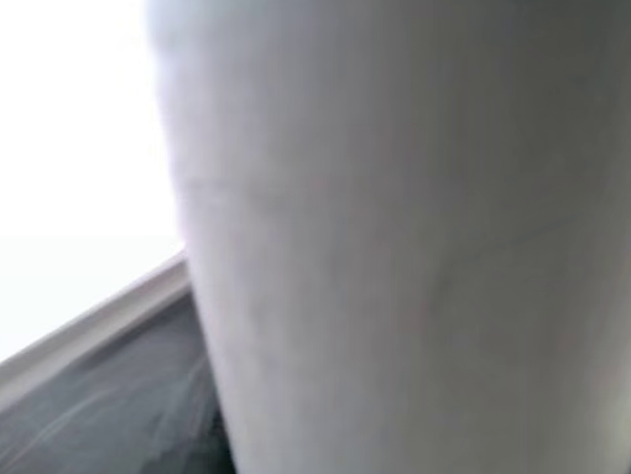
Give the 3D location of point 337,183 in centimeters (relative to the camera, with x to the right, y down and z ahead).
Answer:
(0.2, -0.6, 5.4)

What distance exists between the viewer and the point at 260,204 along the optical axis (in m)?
0.059

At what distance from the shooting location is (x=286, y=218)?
58mm

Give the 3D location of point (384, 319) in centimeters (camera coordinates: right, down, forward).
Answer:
(0.8, 0.9, 5.5)

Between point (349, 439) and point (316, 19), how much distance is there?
5.0cm

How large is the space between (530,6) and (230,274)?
0.045m

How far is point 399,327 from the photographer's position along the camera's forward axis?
0.055 meters

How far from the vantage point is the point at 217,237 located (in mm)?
63

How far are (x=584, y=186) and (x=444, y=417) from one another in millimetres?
31

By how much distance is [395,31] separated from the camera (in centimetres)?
4.6

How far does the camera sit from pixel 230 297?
0.069 meters

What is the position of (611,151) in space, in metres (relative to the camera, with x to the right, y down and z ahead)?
(0.030, -0.009, 0.048)

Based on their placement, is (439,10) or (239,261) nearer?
(439,10)

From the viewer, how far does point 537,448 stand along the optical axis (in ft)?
0.203

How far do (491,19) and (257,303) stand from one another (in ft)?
0.138

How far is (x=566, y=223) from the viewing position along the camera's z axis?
0.162ft

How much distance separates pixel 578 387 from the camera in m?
0.059
